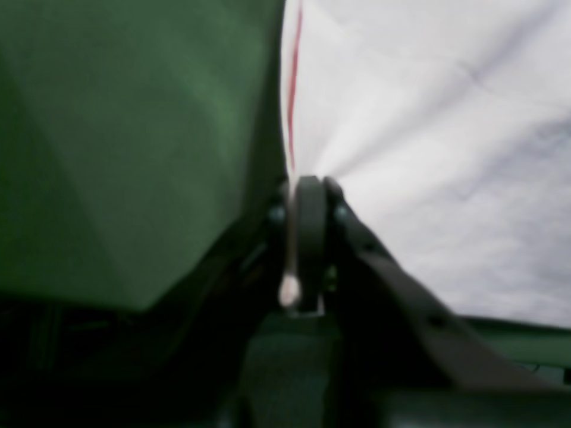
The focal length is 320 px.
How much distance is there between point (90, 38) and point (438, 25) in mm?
192

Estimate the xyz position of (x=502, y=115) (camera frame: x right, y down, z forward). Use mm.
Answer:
(127, -57, 183)

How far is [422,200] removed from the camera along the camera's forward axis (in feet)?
0.579

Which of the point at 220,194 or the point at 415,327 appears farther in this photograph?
the point at 220,194

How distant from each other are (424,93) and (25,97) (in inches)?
8.44

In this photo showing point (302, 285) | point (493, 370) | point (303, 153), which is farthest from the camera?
point (303, 153)

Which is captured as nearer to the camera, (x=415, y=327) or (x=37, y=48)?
(x=415, y=327)

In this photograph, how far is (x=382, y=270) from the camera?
7.7cm

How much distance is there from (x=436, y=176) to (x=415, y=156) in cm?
1.6

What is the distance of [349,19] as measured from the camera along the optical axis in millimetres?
177

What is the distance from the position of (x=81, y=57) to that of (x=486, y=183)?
0.778ft

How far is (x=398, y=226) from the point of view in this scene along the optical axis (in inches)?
6.88

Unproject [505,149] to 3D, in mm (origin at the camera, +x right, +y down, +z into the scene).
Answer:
(128, -38, 182)

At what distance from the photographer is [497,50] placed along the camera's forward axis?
18.3cm

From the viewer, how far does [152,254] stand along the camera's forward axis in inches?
6.97

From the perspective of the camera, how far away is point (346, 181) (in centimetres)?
17.1

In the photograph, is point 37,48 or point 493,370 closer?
point 493,370

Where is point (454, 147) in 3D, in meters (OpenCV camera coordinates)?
(0.096, -0.038, 0.179)

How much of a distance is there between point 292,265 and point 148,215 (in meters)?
0.108

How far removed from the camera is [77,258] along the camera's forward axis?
0.569ft

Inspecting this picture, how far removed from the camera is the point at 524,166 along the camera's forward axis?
0.190m

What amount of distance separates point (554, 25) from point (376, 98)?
13.1 cm

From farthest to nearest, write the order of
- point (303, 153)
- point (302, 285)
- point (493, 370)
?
point (303, 153), point (302, 285), point (493, 370)
